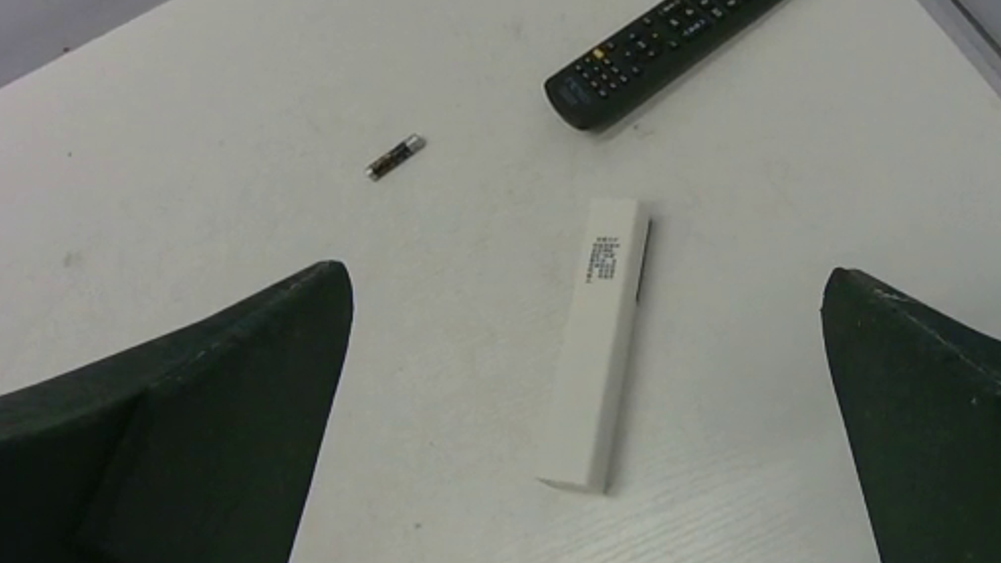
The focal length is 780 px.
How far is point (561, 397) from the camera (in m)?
0.382
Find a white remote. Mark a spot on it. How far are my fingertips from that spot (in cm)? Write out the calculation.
Where the fingertips would meet: pixel (583, 284), depth ≈ 14.9 cm
White remote: pixel (599, 343), depth ≈ 39.0 cm
Ahead = object depth - fingertip depth = 39.0 - 14.9 = 24.1 cm
Right of the fingertips ≈ 0.4 cm
Down from the fingertips ≈ 6.0 cm
Total distance = √(ahead² + right² + down²) = √(24.1² + 0.4² + 6.0²) = 24.8 cm
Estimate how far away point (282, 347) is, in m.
0.117
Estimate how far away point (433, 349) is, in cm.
44.5
